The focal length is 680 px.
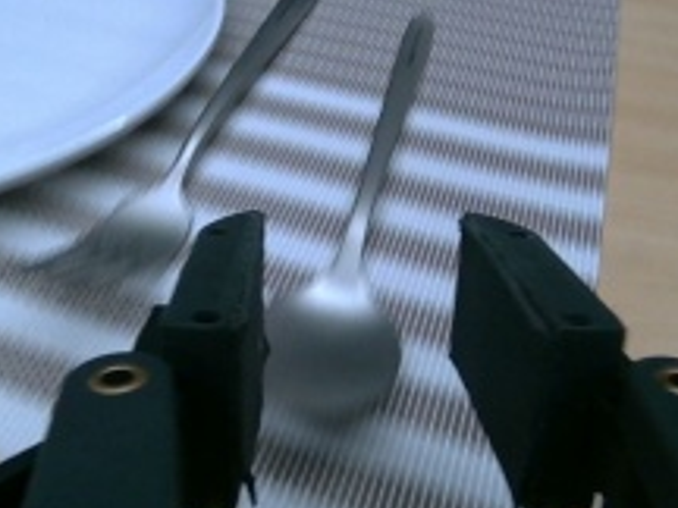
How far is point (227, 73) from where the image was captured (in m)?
0.230

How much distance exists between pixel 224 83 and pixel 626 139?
0.131 metres

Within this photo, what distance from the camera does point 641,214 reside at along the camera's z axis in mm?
197

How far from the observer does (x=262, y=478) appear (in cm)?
13.9

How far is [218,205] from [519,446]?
127 mm

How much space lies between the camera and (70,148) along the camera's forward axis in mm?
176

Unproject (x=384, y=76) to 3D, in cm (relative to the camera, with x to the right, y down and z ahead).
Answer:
(1.6, -6.2, 23.7)

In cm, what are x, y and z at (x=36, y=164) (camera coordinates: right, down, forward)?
(-7.8, -2.3, 17.1)

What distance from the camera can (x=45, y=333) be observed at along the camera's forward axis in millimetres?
159

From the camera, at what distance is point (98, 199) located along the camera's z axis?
0.190 meters

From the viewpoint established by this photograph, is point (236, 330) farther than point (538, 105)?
No

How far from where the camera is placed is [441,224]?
19.0 cm

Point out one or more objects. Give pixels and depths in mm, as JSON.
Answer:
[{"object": "spoon", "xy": [340, 330], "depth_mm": 162}, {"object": "fork", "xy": [158, 214], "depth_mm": 187}, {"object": "striped placemat", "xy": [519, 130], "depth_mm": 220}]

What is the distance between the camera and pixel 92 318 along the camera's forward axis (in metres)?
0.163

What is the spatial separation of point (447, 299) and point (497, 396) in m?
0.085

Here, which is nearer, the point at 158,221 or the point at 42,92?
the point at 158,221

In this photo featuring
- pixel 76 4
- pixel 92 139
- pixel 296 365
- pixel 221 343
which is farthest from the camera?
pixel 76 4

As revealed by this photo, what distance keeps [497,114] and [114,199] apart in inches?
4.91
